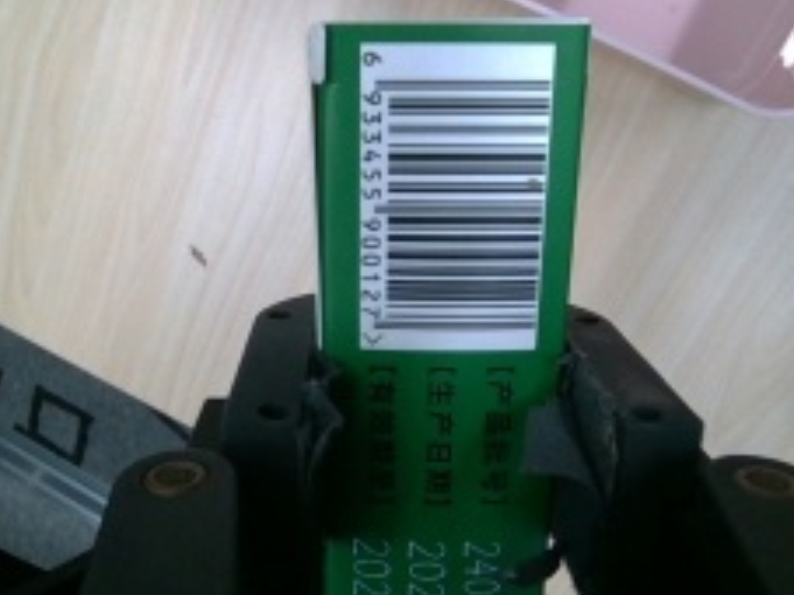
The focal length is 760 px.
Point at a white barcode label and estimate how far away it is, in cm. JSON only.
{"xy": [456, 99], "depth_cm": 8.3}
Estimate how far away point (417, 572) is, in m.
0.099
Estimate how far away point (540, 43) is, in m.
0.082
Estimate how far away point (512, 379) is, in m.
0.093
